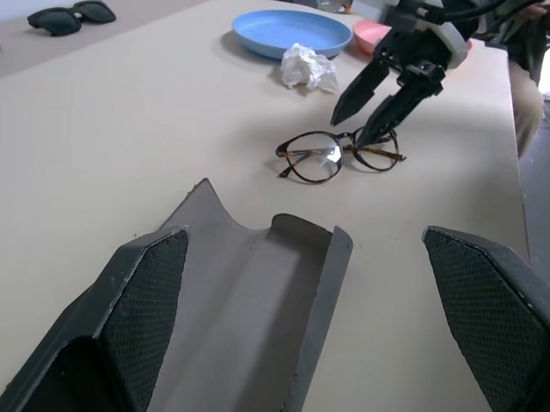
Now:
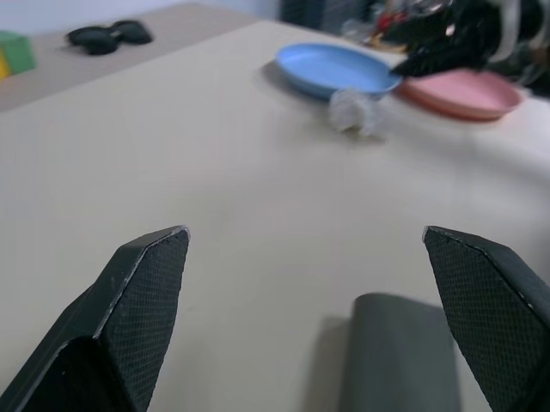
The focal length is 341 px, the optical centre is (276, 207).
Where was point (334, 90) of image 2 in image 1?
[286, 49]
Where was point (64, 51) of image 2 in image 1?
[27, 34]
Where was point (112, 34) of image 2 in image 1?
[75, 14]
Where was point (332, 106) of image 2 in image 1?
[283, 65]
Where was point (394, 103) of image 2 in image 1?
[350, 60]
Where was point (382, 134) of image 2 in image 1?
[330, 86]
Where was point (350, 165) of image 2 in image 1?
[297, 115]
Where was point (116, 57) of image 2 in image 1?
[79, 37]
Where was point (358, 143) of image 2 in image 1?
[308, 97]
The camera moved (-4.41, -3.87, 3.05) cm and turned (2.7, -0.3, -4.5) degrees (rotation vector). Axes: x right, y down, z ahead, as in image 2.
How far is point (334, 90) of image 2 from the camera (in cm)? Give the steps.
Same point in image 1: (286, 49)
Lens distortion: small
Without the rotation = (286, 49) rotated by (-2.7, 0.3, 4.5) degrees = (299, 69)
Parallax in x = 299 - 334 = -35 px
Pixels from centre = 299 - 276 = 23 px
Depth = (focal length * move right - pixels from centre * move ahead) / parallax = (341 * (-4.41) - 23 * 3.05) / (-35) = (-1503.81 - 70.15) / (-35) = -1573.96 / (-35) = 45.0 cm
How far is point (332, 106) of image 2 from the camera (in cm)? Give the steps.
Same point in image 1: (283, 65)
Lens distortion: small
Without the rotation = (283, 65) rotated by (-2.7, 0.3, 4.5) degrees = (295, 84)
Parallax in x = 295 - 332 = -37 px
Pixels from centre = 295 - 276 = 19 px
Depth = (focal length * move right - pixels from centre * move ahead) / parallax = (341 * (-4.41) - 19 * 3.05) / (-37) = (-1503.81 - 57.95) / (-37) = -1561.76 / (-37) = 42.2 cm
